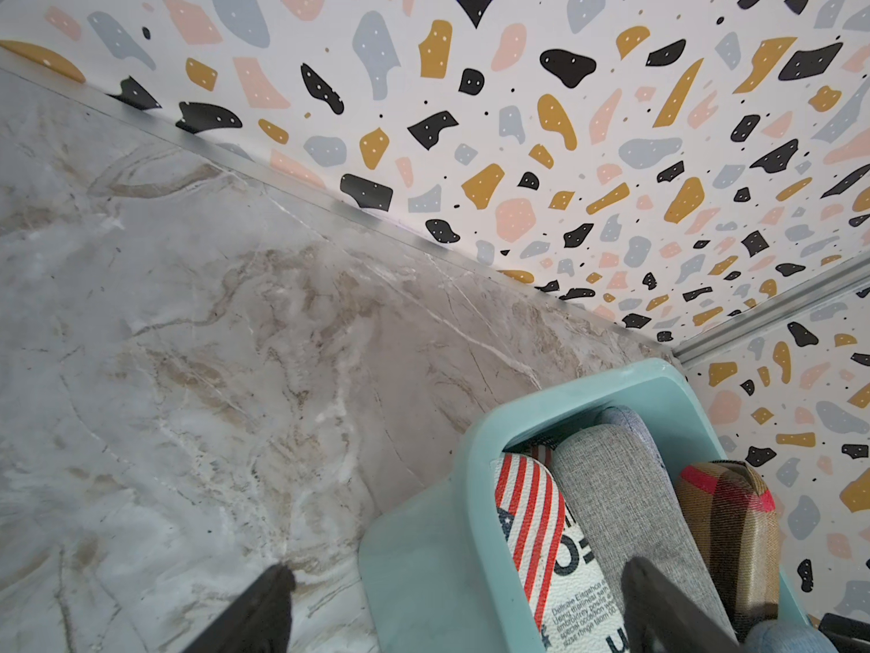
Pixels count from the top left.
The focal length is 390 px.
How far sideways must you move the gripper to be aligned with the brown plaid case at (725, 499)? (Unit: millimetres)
right 170 mm
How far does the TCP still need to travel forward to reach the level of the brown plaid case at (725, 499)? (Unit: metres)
0.119 m
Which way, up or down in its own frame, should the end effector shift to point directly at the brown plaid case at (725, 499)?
down
